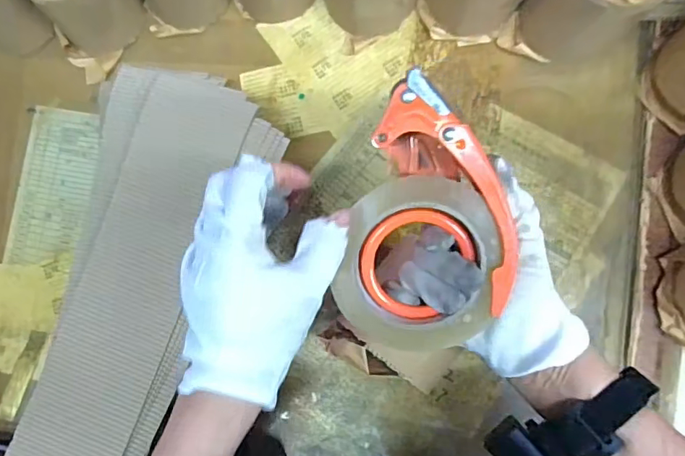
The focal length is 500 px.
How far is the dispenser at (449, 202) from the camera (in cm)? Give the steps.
Edge pixels: (426, 76), (356, 336)
True size ≈ 18.1 cm
Size in pixels = √((426 − 356)² + (336 − 76)²) = 269 px
Distance from the camera = focal length × true size ÷ size in pixels = 500 × 18.1 ÷ 269 = 33.6 cm
